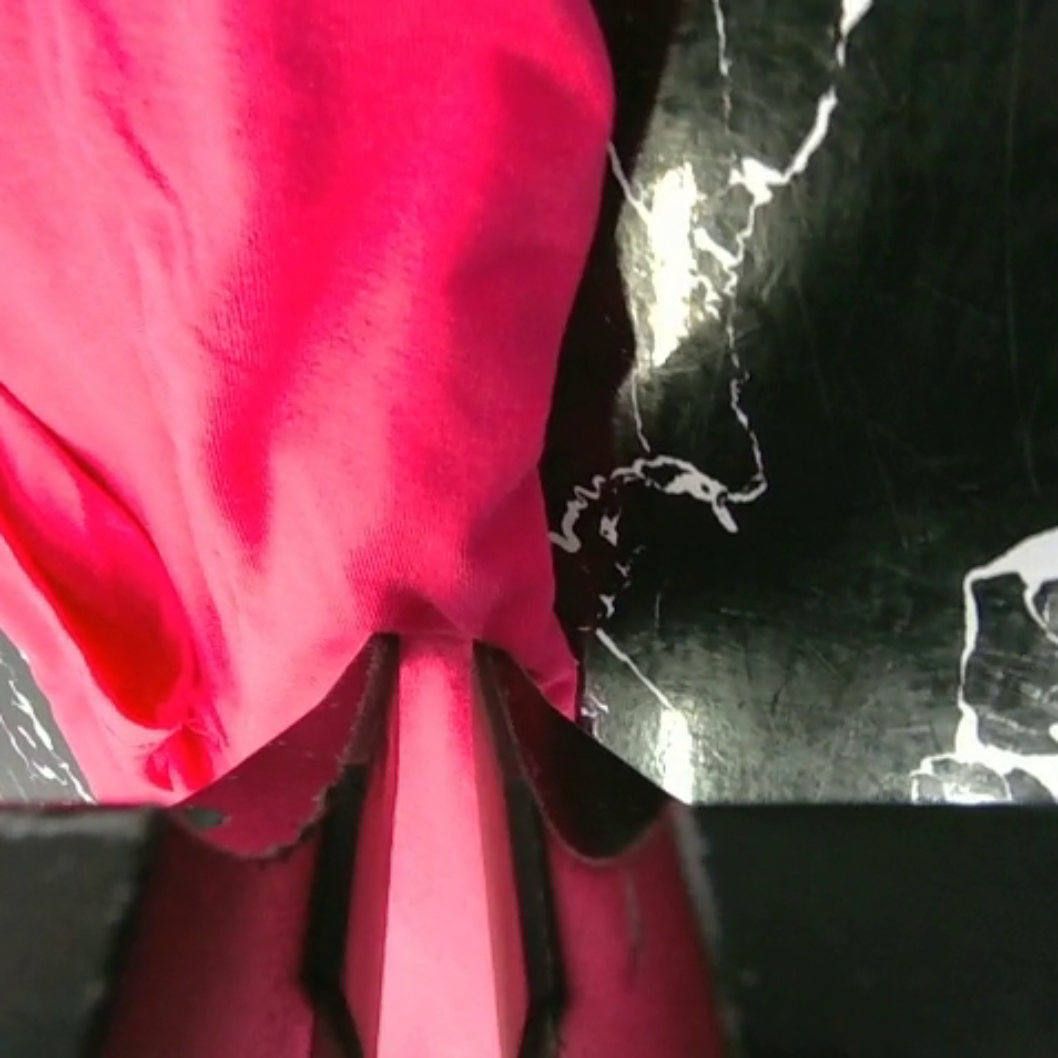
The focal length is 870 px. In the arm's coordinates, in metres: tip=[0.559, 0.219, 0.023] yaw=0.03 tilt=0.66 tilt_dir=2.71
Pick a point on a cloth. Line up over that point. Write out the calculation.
Cloth: pixel (200, 276)
Where the gripper would land: (464, 618)
Error right in the image ≈ -0.034 m
Error up in the image ≈ 0.061 m
Image right, in the arm's axes = (cos(yaw), sin(yaw)) = (cos(0.03), sin(0.03)) = (1.000, 0.030)
Image up, in the arm's axes = (-sin(yaw), cos(yaw)) = (-0.030, 1.000)
Move = error right × image right + error up × image up = -0.034 × (1.000, 0.030) + 0.061 × (-0.030, 1.000) = (-0.036, 0.060) m
Goal = tip + move = (0.559, 0.219) + (-0.036, 0.060) = (0.523, 0.279) m
Distance to move = √((-0.036)² + 0.060²) = 0.070 m
Lined up already (within 0.02 m)? 0.070 ≥ 0.02, so no
